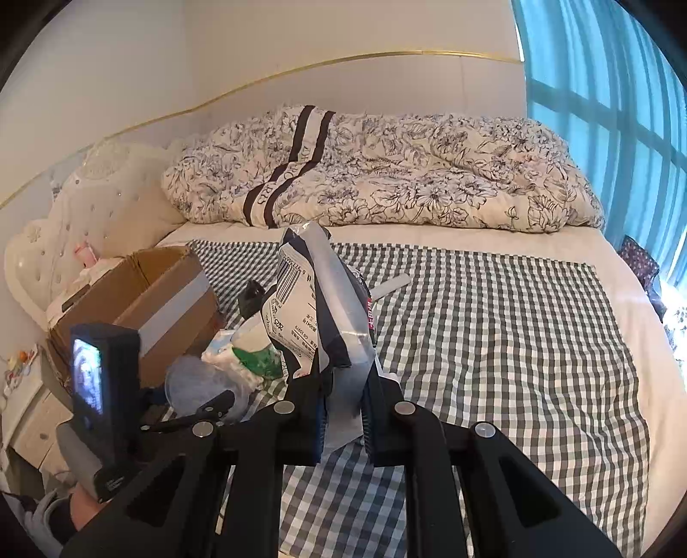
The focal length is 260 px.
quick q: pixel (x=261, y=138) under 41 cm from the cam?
no
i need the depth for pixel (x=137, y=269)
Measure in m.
0.416 m
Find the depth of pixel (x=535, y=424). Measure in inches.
7.8 in
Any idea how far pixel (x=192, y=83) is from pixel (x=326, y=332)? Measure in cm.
220.0 cm
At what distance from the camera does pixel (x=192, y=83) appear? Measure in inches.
49.4 in
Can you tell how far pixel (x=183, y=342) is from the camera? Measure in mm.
318 mm
